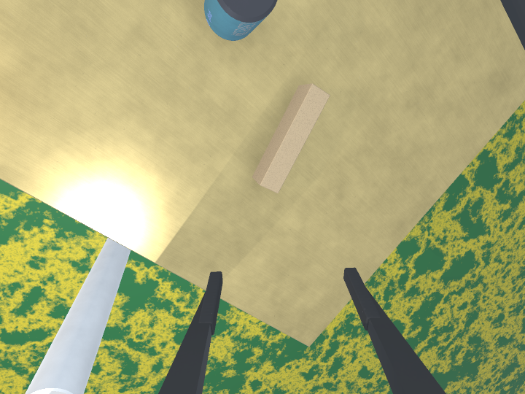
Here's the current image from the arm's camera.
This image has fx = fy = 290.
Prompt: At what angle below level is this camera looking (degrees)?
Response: About 67°.

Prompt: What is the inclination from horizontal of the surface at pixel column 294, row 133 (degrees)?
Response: About 0°.

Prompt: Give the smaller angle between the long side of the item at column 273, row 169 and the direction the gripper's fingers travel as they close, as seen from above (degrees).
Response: About 60°.

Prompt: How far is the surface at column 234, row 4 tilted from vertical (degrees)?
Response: About 90°.

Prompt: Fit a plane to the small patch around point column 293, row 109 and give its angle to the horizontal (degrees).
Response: About 90°.

